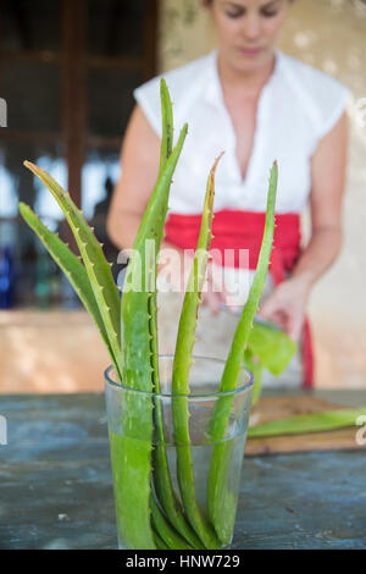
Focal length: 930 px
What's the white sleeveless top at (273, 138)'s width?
0.37 meters

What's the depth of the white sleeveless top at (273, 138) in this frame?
1.88 meters

